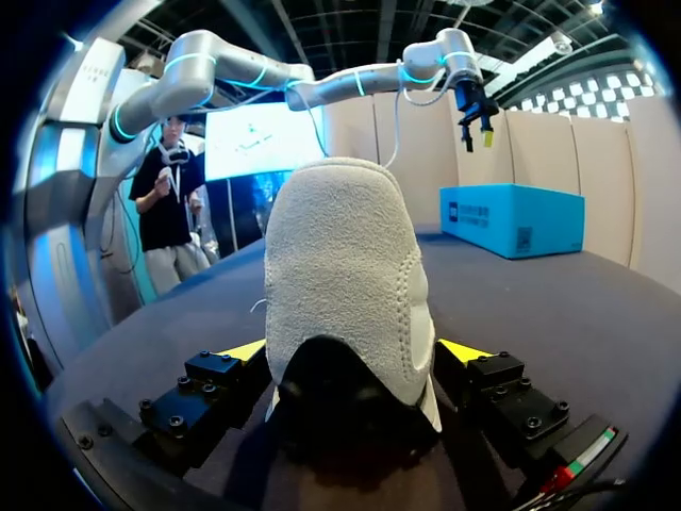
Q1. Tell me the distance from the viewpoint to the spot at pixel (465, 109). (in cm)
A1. 43 cm

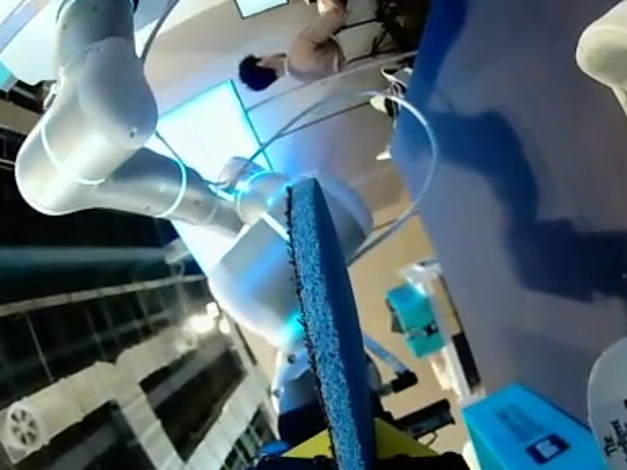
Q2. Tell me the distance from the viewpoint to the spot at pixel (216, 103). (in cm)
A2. 165 cm

